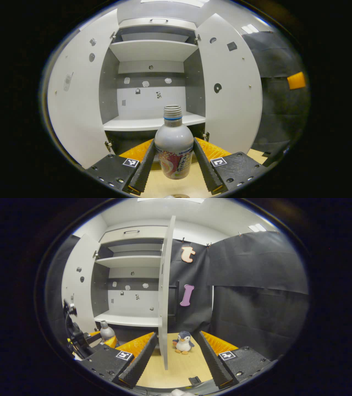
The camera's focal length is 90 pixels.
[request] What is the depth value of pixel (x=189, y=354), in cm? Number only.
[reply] 59.7
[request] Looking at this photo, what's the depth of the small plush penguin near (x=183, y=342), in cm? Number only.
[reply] 59.8
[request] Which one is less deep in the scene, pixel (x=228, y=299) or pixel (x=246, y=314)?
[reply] pixel (x=246, y=314)
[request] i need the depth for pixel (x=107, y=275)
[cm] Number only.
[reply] 58.0
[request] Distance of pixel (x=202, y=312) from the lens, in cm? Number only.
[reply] 111.1
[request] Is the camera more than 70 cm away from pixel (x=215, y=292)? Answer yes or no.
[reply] yes
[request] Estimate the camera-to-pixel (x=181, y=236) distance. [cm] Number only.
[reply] 97.3
